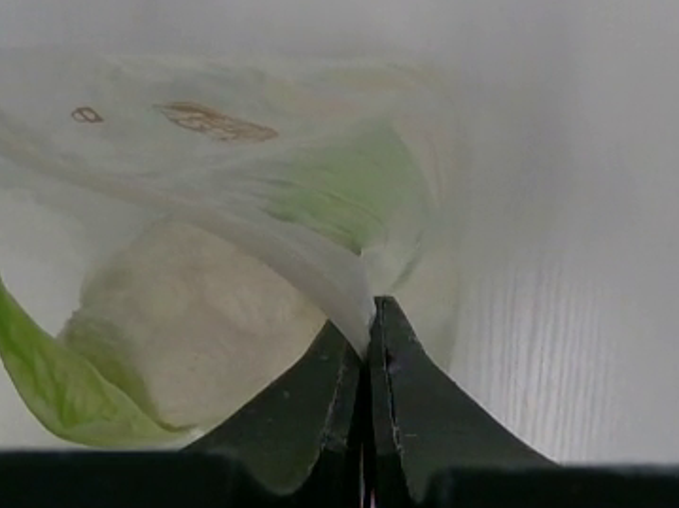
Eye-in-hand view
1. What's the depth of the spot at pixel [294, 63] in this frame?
Looks like 381 millimeters.
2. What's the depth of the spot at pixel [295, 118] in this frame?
Looks like 381 millimeters.
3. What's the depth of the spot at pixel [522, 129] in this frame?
Looks like 379 millimeters.
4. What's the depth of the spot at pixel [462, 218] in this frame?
Looks like 378 millimeters.
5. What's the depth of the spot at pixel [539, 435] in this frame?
Looks like 375 millimeters.
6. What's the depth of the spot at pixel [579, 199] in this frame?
Looks like 378 millimeters.
